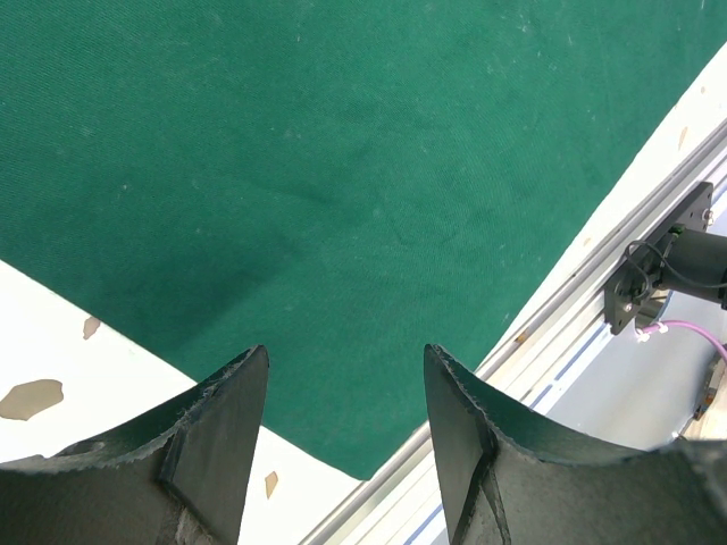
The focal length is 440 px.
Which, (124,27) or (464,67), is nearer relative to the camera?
(124,27)

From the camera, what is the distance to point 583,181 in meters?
0.32

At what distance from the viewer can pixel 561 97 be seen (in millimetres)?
275

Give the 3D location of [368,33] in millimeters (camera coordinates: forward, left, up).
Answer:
(182, 1, 100)

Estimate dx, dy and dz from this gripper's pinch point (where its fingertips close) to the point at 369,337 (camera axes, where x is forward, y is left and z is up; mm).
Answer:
(90, -8, -9)

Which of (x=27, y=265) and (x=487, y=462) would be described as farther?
(x=27, y=265)

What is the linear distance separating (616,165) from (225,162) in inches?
12.26

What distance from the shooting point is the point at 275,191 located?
0.586 feet

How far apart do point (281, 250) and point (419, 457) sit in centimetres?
19.9

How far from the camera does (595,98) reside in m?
0.30

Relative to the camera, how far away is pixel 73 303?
14.7cm

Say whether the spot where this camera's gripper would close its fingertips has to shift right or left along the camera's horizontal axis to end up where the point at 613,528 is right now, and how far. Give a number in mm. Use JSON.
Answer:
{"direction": "right", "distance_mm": 33}

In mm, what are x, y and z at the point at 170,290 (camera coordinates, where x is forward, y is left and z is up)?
(165, 75, -5)

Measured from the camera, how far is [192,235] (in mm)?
164

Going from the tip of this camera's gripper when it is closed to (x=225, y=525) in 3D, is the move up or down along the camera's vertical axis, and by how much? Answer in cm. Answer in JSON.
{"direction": "down", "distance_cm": 3.2}

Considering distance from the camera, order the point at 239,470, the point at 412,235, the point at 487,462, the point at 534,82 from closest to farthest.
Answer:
the point at 487,462 < the point at 239,470 < the point at 412,235 < the point at 534,82

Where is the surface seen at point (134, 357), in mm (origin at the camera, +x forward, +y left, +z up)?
(167, 90, -31)

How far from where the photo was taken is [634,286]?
42.6 cm

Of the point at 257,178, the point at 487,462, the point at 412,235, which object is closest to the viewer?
the point at 487,462

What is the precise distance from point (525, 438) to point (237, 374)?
0.236 ft

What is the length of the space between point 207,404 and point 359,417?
0.562 ft

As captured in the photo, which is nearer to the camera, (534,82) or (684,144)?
(534,82)

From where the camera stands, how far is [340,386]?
0.776 feet

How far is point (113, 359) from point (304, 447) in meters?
0.11

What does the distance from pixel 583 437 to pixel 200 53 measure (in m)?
0.16

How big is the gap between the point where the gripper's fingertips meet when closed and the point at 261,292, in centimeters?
5.9

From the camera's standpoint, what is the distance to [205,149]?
0.515ft
